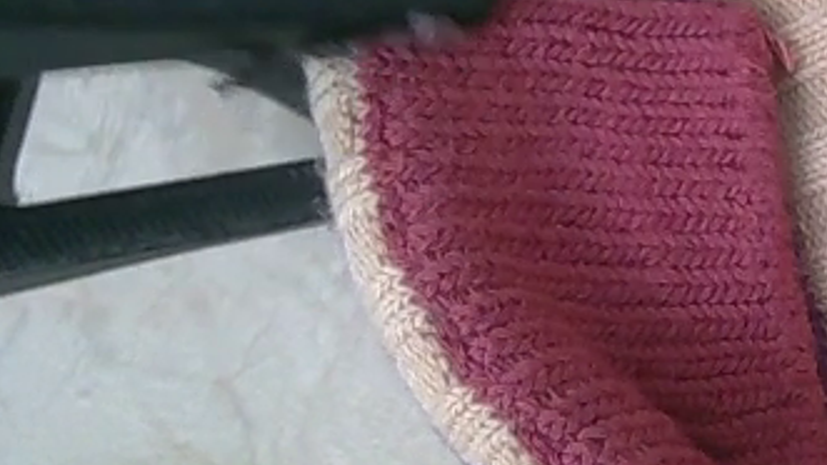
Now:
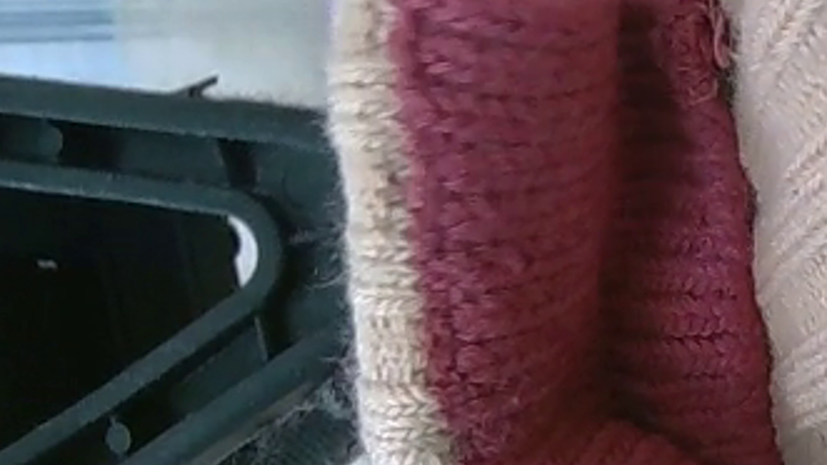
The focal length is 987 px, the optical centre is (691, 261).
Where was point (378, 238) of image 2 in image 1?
moved
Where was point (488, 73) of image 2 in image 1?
moved
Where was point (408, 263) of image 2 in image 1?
moved
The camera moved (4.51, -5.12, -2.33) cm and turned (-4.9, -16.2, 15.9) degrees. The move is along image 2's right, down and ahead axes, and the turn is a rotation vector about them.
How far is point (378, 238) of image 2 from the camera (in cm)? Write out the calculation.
In image 1: it moved, so can't triangulate
Estimated depth ≈ 6.8 cm
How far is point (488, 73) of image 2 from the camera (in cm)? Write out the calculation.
In image 1: it moved, so can't triangulate
Estimated depth ≈ 6.8 cm
